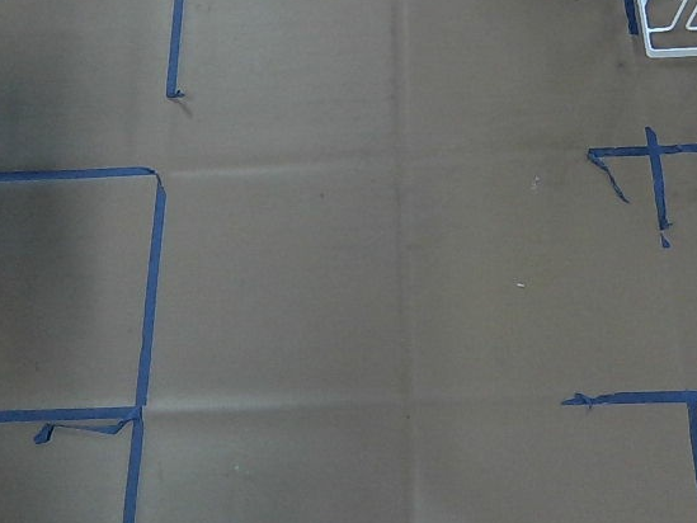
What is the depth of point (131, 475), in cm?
77.4
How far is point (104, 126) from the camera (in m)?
0.92
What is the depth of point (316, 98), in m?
0.92
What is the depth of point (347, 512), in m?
0.75
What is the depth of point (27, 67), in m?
0.95
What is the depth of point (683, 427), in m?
0.77
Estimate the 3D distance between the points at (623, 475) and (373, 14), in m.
0.52
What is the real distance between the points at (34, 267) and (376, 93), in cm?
37.8
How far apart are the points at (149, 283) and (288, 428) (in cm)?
19.4
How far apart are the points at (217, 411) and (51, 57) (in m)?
0.43
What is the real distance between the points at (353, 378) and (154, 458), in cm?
18.7
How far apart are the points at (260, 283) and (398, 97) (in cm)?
23.7
